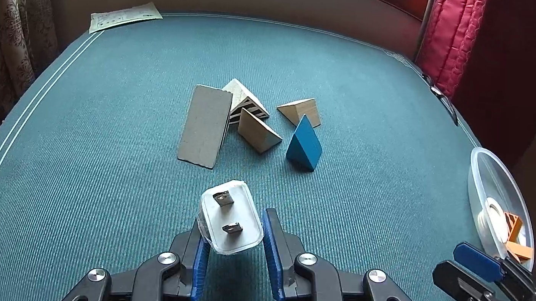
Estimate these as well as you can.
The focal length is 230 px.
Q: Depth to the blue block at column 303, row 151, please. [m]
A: 0.178 m
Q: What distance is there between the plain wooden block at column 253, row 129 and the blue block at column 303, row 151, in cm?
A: 4.4 cm
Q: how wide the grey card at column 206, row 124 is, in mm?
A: 31 mm
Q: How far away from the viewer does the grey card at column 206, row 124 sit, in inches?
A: 6.8 in
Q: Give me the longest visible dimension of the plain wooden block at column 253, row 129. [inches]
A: 1.4 in
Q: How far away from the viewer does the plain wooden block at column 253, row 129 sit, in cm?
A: 18.5 cm
